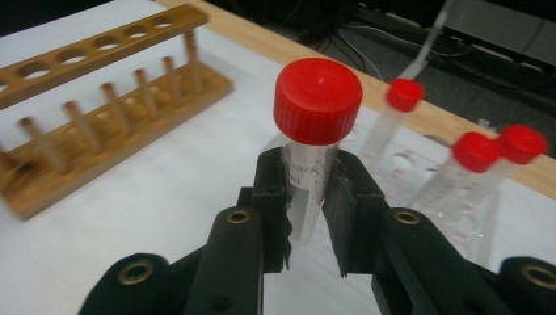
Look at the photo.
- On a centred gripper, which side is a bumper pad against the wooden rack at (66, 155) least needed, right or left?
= right
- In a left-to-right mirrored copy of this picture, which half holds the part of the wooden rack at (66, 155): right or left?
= right
